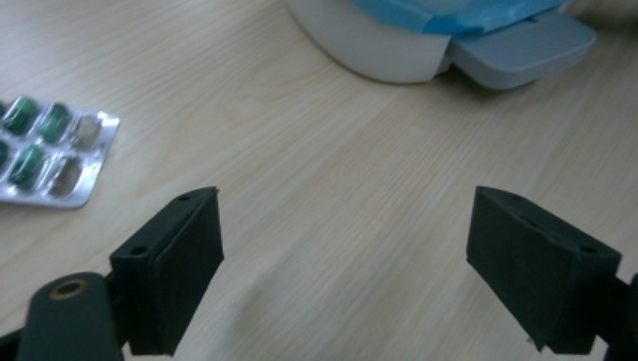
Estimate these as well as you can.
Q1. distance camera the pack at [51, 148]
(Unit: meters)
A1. 0.152 m

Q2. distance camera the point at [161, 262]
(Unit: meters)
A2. 0.064 m

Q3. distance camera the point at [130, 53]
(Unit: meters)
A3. 0.212 m

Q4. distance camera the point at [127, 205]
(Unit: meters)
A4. 0.147 m

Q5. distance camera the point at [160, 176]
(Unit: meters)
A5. 0.156 m

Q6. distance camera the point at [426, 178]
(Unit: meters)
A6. 0.155 m

